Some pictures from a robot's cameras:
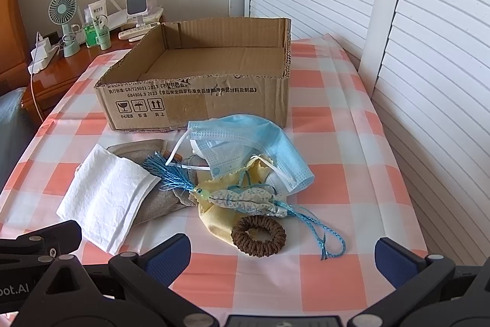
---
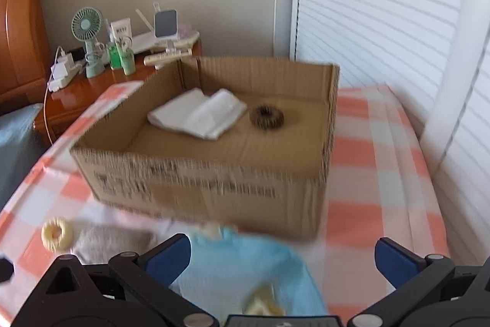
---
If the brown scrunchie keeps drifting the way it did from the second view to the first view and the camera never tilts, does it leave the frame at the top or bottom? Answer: Bottom
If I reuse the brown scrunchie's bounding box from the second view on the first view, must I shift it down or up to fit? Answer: Down
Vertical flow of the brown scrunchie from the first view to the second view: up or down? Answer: Up
